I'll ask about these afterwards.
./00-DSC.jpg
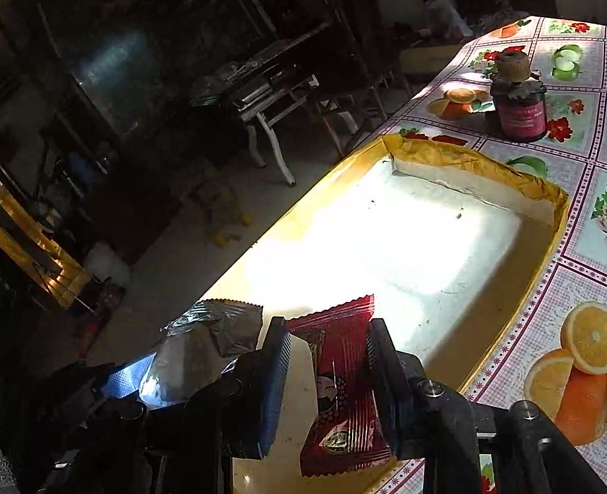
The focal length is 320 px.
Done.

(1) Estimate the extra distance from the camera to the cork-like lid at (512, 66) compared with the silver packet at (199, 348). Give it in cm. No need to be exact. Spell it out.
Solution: five centimetres
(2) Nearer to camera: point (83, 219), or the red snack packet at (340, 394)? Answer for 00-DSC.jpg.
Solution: the red snack packet at (340, 394)
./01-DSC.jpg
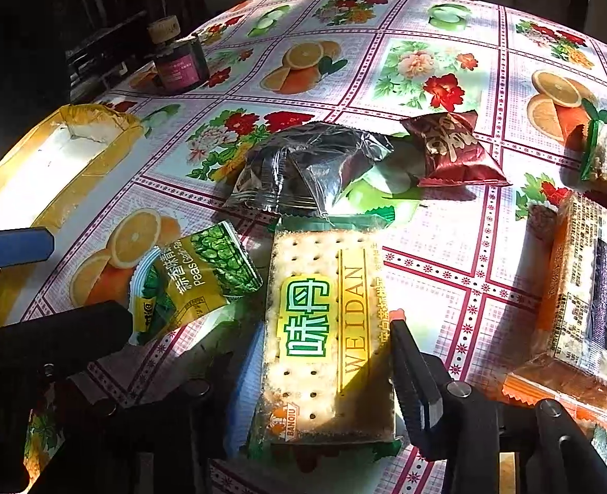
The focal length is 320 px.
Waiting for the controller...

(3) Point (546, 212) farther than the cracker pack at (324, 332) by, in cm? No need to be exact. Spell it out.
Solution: four centimetres
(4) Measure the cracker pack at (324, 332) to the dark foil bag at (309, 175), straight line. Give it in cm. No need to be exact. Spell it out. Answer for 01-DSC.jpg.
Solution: seven centimetres
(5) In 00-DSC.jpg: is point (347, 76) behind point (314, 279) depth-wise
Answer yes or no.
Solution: yes
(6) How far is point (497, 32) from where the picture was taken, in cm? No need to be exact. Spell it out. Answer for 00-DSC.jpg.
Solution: thirty-nine centimetres
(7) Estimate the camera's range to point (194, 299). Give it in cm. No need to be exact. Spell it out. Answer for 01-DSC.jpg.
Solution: fourteen centimetres
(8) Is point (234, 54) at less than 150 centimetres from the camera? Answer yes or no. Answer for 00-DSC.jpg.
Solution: no
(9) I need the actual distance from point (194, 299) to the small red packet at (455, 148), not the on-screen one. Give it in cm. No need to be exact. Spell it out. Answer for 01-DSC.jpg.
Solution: fifteen centimetres
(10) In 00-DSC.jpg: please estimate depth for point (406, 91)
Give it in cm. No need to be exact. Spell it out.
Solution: one hundred fifty-nine centimetres
